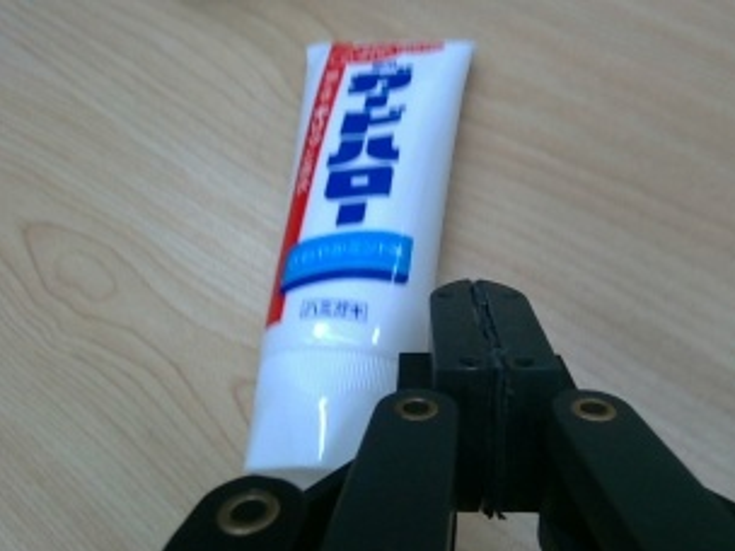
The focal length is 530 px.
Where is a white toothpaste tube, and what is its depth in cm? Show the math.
Location: (356, 269)
Edge pixels: (285, 249), (433, 271)
Size in pixels = √((433 - 285)² + (271 - 249)²) = 150 px
True size ≈ 3.8 cm
Depth = focal length × true size / size in pixels = 530 × 3.8 / 150 = 13.4 cm
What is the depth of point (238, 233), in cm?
17.2
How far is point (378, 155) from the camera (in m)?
0.145
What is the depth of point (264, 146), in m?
0.186
